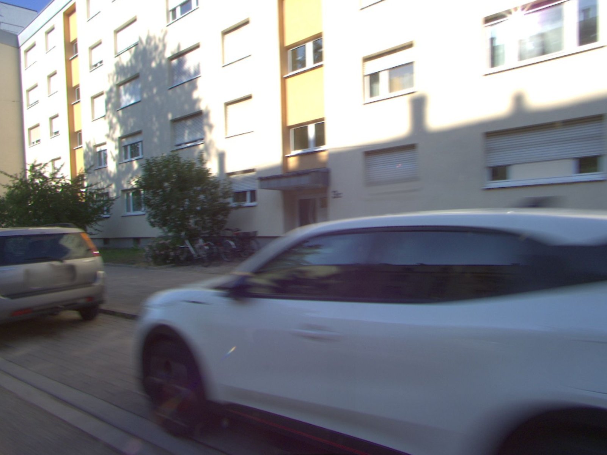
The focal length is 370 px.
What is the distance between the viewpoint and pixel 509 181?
9124 mm

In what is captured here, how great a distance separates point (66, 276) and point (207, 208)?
10676 mm

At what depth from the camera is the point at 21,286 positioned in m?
5.27

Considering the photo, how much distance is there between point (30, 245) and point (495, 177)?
10.3 metres

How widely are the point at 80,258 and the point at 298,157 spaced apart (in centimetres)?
881

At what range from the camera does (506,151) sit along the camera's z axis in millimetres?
9107

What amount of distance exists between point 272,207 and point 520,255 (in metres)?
12.6

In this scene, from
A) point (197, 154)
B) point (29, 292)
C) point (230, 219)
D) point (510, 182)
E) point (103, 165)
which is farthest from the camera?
point (103, 165)

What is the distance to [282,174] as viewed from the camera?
13.6 meters

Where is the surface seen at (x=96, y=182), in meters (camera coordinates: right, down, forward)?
(-10.76, -2.22, 19.99)

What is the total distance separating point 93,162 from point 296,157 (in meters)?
15.6

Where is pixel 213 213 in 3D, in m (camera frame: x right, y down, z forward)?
(-3.30, -0.49, 13.80)

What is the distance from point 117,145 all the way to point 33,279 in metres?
17.8

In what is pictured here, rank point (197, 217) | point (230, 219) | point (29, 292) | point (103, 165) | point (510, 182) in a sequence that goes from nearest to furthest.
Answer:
point (29, 292), point (510, 182), point (197, 217), point (230, 219), point (103, 165)

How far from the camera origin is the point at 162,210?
14.6 metres

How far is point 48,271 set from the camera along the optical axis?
217 inches

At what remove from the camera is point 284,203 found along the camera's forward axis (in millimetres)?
13658

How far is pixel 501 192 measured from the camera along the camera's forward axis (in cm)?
904

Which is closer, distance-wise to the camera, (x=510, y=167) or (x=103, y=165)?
(x=510, y=167)

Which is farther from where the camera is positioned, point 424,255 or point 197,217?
point 197,217

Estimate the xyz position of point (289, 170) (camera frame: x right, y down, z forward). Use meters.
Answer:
(-0.50, -2.01, 13.78)

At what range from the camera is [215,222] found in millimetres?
14487

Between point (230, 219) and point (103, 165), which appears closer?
point (230, 219)
